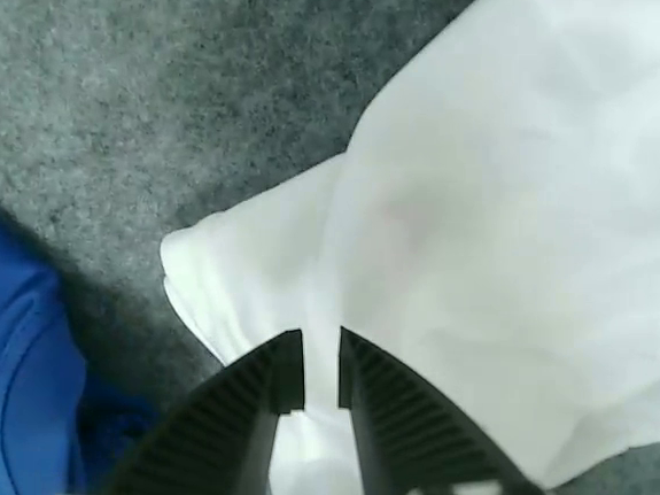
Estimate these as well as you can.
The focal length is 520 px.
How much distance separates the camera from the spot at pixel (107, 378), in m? That's 0.185 m.
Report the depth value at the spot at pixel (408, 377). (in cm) Approximately 10.9 cm.
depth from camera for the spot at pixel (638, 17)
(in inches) Estimated at 5.7 in.
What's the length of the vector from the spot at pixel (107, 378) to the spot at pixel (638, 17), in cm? Around 20.2 cm.
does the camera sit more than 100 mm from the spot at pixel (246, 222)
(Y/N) Y
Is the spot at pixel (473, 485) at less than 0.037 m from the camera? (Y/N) N
